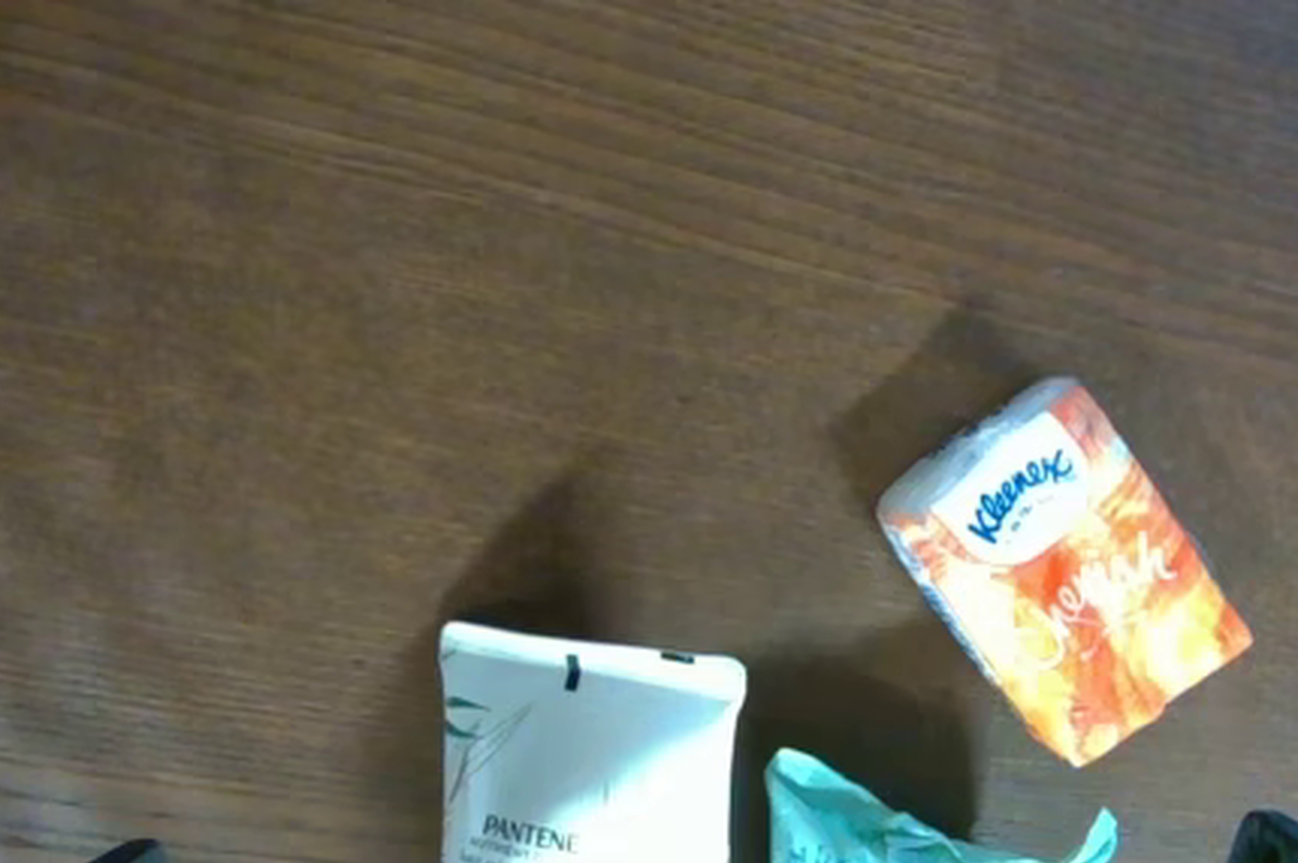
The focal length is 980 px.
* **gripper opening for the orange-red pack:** 5.4 cm
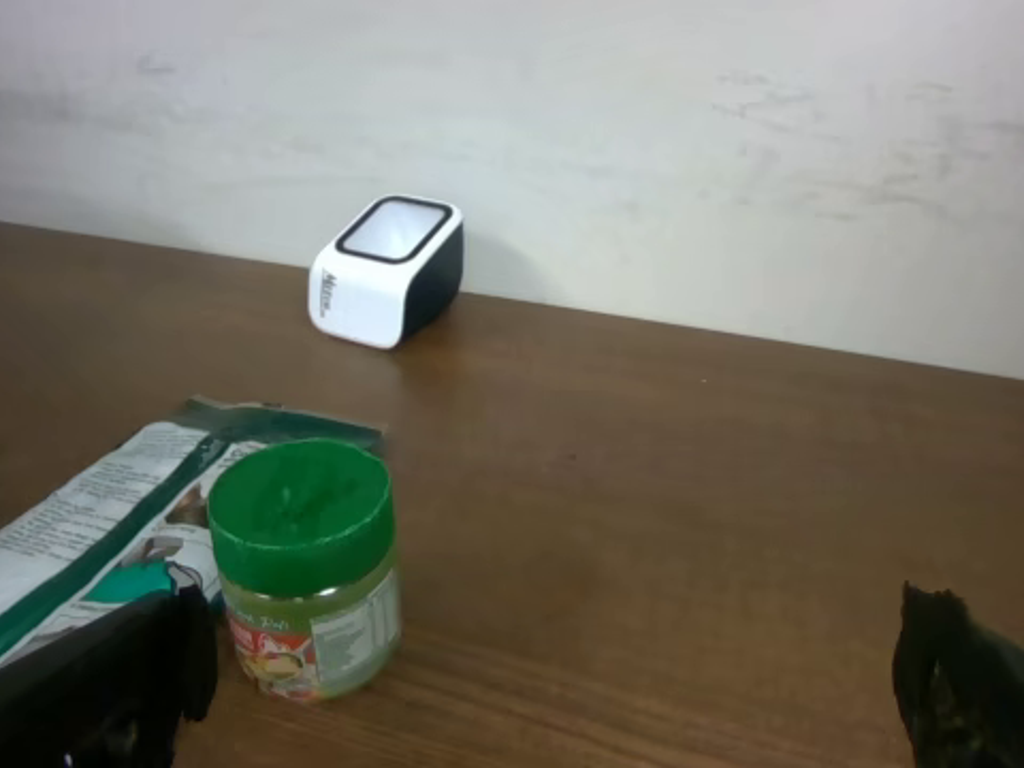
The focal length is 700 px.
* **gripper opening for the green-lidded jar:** 6.0 cm
